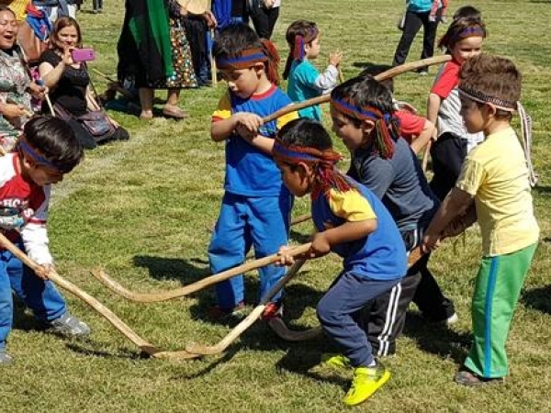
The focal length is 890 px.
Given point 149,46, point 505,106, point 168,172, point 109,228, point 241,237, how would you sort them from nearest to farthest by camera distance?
point 505,106 → point 241,237 → point 109,228 → point 168,172 → point 149,46

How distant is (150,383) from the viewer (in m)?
4.57

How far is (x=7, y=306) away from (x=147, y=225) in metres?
2.69

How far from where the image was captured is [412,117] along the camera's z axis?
17.0 ft

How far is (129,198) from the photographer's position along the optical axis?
8.09 m

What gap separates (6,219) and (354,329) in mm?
1876

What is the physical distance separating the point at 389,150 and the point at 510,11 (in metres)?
25.4

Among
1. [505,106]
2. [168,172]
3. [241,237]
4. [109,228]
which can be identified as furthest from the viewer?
[168,172]

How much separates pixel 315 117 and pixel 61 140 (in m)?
3.02

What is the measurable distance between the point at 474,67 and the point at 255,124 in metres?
1.23

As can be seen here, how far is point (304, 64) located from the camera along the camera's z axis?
7.38 metres

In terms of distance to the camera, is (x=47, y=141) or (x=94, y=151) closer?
(x=47, y=141)

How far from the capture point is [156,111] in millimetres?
11683

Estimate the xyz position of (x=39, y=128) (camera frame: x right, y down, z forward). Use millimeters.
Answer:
(-1163, -382, 4385)

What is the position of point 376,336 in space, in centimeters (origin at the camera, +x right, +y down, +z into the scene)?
(55, 70, 479)

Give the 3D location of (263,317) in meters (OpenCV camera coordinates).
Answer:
(-0.07, 0.66, 5.29)

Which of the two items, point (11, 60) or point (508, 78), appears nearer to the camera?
point (508, 78)

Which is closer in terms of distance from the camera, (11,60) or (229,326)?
(229,326)

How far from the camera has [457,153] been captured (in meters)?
5.61

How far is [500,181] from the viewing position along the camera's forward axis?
424 centimetres

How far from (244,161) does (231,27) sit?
754 mm

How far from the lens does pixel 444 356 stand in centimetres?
494

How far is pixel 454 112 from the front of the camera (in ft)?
18.4
